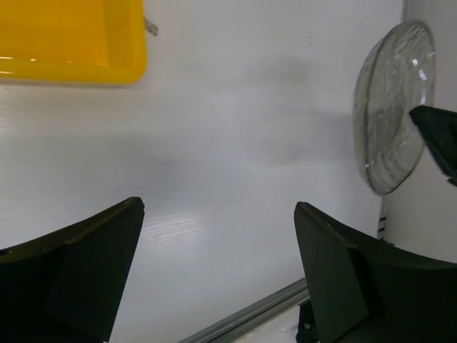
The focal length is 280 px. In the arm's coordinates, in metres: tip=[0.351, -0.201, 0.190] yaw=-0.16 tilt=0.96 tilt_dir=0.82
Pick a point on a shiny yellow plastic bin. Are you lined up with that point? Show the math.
Shiny yellow plastic bin: at (73, 41)
Where the gripper would land if lowered straight down: (117, 171)
Offset right in the picture: about -0.034 m
Offset up in the picture: about 0.117 m
Picture right, in the arm's axes = (cos(yaw), sin(yaw)) = (cos(-0.16), sin(-0.16)) = (0.987, -0.159)
Picture up, in the arm's axes = (-sin(yaw), cos(yaw)) = (0.159, 0.987)
Move = offset right * picture right + offset up * picture up = -0.034 * (0.987, -0.159) + 0.117 * (0.159, 0.987) = (-0.015, 0.121) m
New position = tip + move = (0.351, -0.201) + (-0.015, 0.121) = (0.336, -0.080) m
Distance to move = sqrt((-0.015)^2 + 0.121^2) = 0.122 m
Lined up (within 0.02 m)? 0.122 >= 0.02, so no
